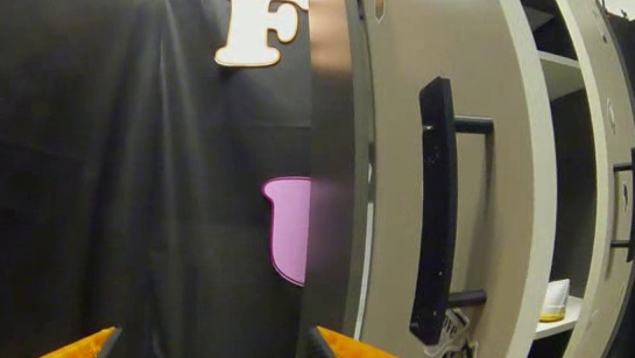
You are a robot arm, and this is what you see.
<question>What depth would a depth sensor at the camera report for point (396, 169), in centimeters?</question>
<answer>33.1 centimetres</answer>
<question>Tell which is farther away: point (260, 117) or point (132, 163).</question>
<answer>point (260, 117)</answer>
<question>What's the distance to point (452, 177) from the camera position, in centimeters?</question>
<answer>16.4 centimetres</answer>
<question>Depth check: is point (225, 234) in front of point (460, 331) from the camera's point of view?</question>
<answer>no</answer>
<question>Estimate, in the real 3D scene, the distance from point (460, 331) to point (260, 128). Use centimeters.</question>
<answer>74.4 centimetres</answer>
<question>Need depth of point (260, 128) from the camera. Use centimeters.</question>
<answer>86.1 centimetres</answer>
